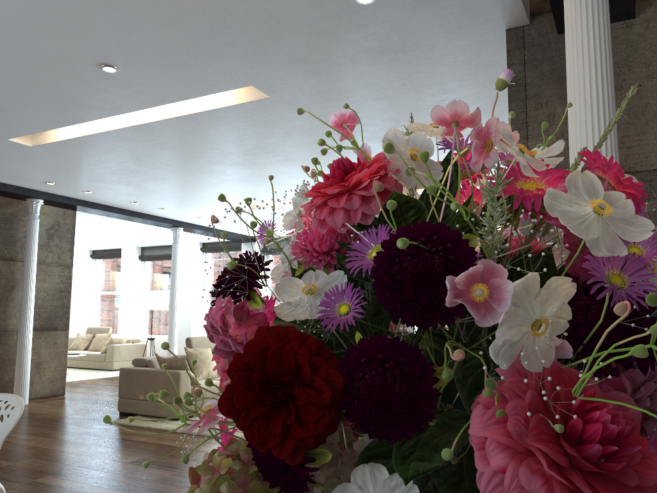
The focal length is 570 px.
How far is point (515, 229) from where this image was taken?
56 cm

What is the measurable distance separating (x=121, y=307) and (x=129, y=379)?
7978 millimetres

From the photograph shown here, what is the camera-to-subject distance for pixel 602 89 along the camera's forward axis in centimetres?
202

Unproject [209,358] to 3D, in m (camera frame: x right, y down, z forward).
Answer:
(-1.65, 1.55, 7.87)

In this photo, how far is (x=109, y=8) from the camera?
326 centimetres

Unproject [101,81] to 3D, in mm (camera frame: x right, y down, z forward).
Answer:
(-1709, -1245, 4288)

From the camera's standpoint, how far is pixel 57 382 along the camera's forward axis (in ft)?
28.5

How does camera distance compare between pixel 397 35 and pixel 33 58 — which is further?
pixel 33 58

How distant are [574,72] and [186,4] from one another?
7.15 feet

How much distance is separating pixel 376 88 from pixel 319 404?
4.22 m

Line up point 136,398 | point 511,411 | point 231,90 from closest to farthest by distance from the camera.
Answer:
1. point 511,411
2. point 231,90
3. point 136,398

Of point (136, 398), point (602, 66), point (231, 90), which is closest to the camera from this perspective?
point (602, 66)

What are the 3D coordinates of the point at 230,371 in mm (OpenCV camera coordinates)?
(-72, 92, 418)

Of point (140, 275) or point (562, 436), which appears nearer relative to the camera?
point (562, 436)

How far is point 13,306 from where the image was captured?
26.7 feet

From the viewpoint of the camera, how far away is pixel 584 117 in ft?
6.66

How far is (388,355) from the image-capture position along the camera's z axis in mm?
388

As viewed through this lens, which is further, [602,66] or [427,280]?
[602,66]

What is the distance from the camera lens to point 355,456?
0.46 meters

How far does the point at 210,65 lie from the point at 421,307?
13.0 feet

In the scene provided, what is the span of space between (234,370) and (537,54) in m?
3.45

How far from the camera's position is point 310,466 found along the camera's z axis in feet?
1.95

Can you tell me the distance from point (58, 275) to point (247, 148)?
461 centimetres
